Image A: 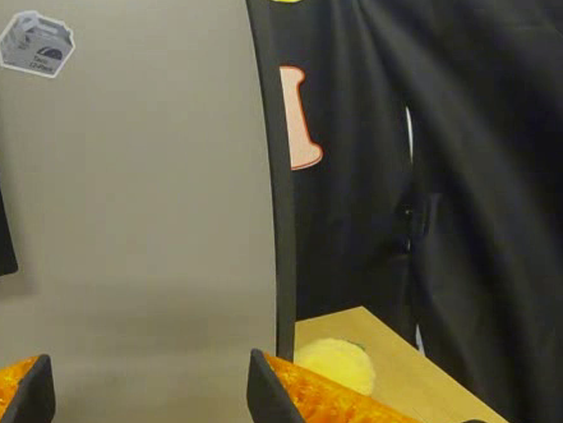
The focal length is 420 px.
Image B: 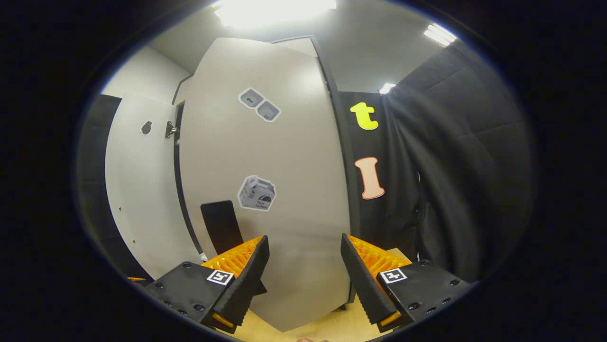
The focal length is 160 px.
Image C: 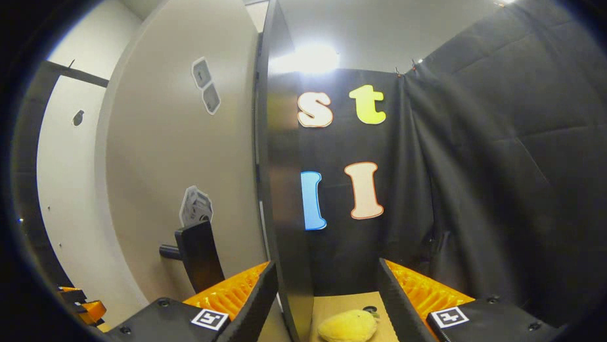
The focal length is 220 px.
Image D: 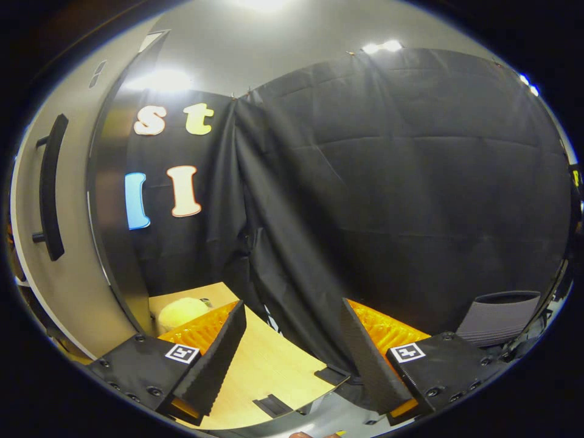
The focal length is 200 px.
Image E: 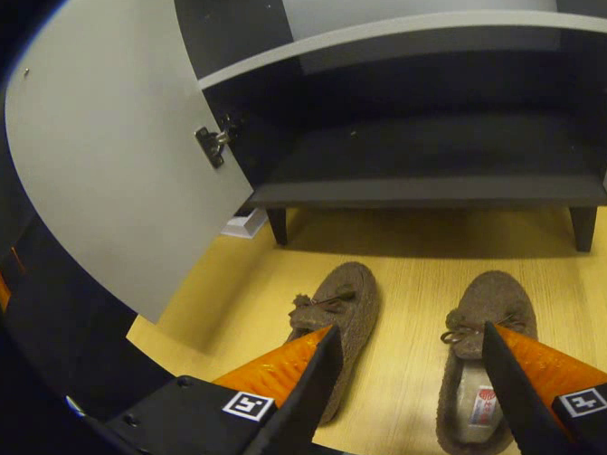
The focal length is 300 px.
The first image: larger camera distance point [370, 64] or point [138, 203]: point [370, 64]
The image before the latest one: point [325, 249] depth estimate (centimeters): 77
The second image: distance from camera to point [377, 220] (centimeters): 89
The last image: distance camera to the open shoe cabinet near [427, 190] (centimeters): 28
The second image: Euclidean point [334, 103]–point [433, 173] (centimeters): 84
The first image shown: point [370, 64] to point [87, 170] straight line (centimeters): 105
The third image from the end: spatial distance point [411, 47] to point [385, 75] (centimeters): 40
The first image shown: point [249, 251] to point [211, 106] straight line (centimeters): 13
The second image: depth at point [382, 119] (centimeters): 101
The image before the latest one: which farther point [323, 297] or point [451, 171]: point [323, 297]
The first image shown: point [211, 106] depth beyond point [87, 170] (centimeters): 4
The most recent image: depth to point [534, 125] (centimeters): 29
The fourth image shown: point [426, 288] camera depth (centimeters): 48
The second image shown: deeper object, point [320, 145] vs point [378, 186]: point [378, 186]
